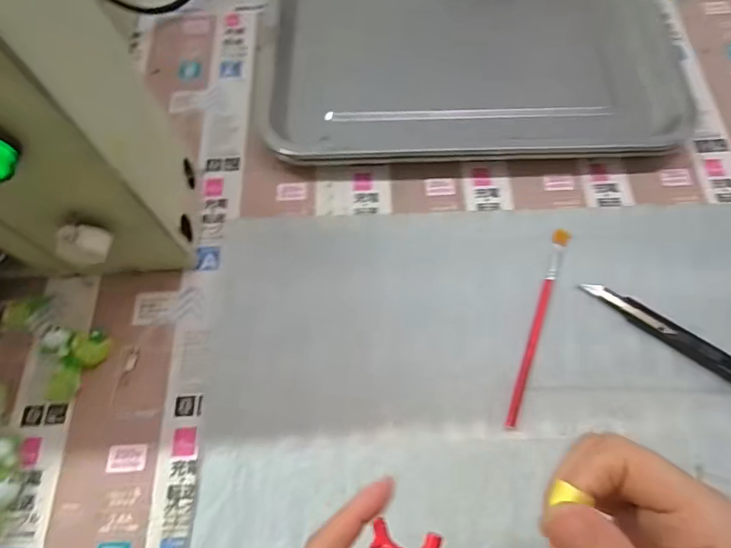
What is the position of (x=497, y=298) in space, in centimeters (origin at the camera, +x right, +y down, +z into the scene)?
(9.5, 1.8, 32.4)

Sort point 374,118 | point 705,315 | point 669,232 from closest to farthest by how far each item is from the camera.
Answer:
point 705,315, point 669,232, point 374,118

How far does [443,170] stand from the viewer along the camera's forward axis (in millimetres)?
373

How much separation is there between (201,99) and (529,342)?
1.122 feet

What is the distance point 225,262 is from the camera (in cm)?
35.0

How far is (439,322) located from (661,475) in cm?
18.1

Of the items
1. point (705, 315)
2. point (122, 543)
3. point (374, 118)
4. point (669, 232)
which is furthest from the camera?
point (374, 118)

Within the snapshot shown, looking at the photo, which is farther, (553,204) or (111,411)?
(553,204)

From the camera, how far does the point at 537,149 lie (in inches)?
14.60

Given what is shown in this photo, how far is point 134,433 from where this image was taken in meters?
0.30

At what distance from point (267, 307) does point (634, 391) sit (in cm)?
25.8

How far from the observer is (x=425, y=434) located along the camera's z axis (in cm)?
29.5

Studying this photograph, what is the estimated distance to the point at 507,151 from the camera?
0.37 metres

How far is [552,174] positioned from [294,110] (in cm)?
22.3

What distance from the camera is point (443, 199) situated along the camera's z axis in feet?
1.19

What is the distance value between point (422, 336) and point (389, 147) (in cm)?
16.1

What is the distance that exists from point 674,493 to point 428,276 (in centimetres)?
20.8

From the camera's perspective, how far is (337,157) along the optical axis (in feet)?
1.25

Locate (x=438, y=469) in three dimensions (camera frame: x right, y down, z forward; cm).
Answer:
(4.6, 12.3, 28.6)

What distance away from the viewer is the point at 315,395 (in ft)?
1.02

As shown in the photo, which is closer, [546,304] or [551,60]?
[546,304]

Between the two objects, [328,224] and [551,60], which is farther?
[551,60]

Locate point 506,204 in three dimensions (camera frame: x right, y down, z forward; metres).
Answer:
(0.112, -0.055, 0.357)
